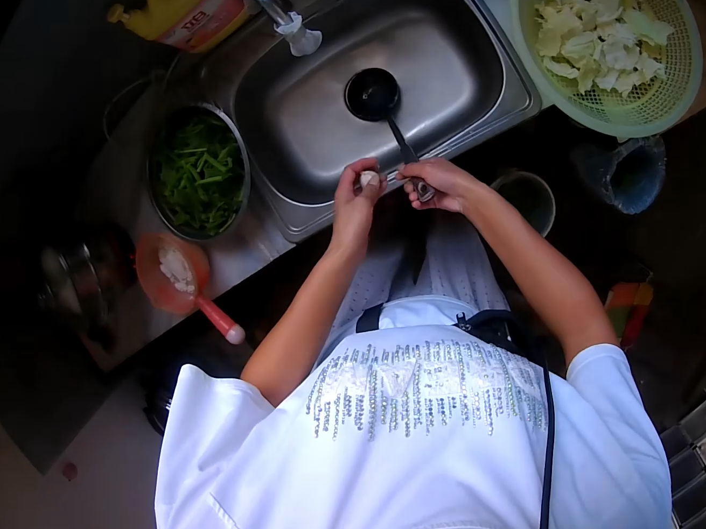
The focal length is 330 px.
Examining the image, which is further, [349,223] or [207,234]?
[207,234]

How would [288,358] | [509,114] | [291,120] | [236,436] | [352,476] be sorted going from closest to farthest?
[352,476]
[236,436]
[288,358]
[509,114]
[291,120]

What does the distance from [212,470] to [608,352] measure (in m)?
0.379

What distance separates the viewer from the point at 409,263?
0.711 metres

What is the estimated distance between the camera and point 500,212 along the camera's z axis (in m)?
0.369

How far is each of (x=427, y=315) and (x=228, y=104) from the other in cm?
52.2

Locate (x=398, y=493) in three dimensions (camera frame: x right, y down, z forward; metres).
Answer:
(0.026, 0.147, 0.174)

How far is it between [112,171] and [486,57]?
84.4 centimetres

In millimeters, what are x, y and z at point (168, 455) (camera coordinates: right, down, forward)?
(-165, 167, 222)

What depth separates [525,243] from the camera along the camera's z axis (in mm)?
350

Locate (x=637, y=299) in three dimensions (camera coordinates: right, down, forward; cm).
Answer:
(110.8, 15.9, 94.4)

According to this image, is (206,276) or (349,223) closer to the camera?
(349,223)

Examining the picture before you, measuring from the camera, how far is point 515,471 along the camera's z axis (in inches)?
6.85

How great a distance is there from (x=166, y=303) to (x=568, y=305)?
73.4 cm

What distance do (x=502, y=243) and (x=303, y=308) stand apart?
0.253 m

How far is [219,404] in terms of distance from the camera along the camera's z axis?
291 mm

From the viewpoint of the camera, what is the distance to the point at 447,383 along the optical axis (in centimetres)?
24.7

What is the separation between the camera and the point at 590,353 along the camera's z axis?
0.269m

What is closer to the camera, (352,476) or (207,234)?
(352,476)

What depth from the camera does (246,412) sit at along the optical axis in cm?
29.1

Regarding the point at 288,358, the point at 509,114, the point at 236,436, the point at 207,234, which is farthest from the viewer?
the point at 207,234

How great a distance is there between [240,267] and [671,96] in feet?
2.915

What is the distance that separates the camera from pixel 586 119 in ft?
1.218
